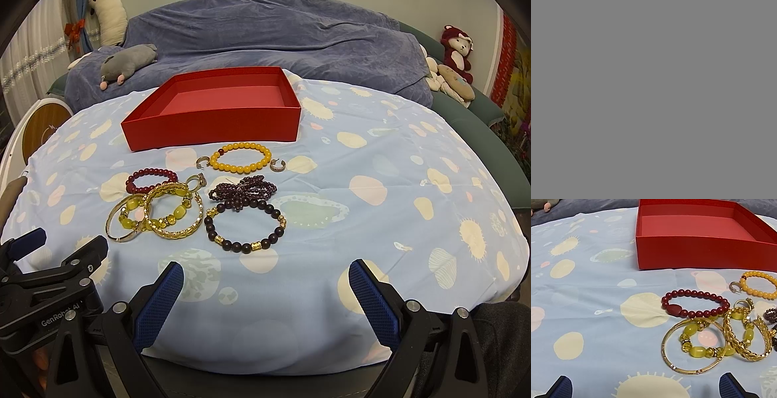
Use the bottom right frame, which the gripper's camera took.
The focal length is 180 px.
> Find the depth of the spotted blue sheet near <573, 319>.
Roughly 7.3 in
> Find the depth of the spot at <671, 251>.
Roughly 8.8 in
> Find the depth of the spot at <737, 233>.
Roughly 13.5 in
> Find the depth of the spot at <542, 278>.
Roughly 9.9 in
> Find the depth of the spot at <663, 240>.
Roughly 8.4 in
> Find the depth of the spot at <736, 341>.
Roughly 5.7 in
